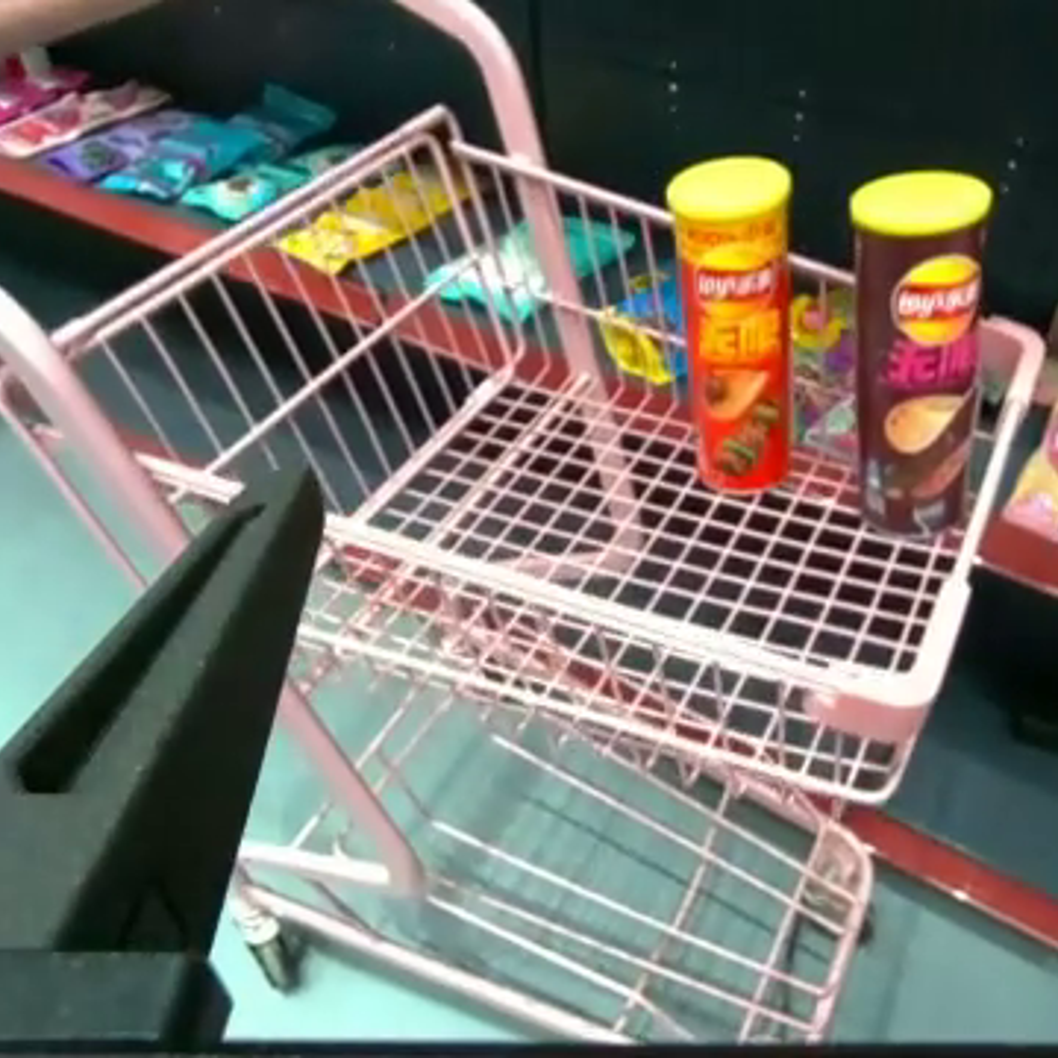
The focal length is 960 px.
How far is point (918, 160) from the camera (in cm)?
91.1
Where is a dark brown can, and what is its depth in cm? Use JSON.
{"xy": [918, 336], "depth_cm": 50.9}
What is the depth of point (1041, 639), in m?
1.14
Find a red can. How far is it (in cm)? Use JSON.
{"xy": [739, 324], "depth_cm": 57.0}
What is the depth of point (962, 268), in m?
0.48
